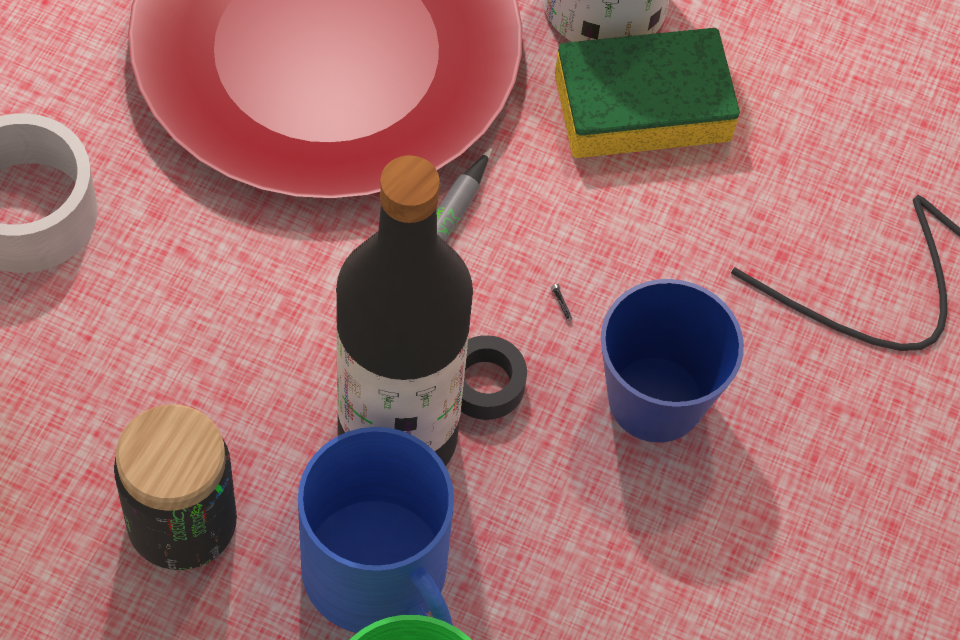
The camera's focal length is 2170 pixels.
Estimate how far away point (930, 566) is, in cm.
134.4
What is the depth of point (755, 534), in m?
1.348
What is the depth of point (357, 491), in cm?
132.3
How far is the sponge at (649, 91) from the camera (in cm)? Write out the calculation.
Actual size: about 11.7 cm
Edges: (560, 101), (732, 83)
Apparent size = sqrt((732 - 560)^2 + (101 - 83)^2) = 173 px
Distance = focal length * actual size / apparent size = 2170 * 11.7 / 173 = 146.8 cm
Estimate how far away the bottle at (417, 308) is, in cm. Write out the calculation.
Actual size: about 7.4 cm
Edges: (336, 300), (470, 314)
Apparent size = sqrt((470 - 336)^2 + (314 - 300)^2) = 135 px
Distance = focal length * actual size / apparent size = 2170 * 7.4 / 135 = 118.9 cm
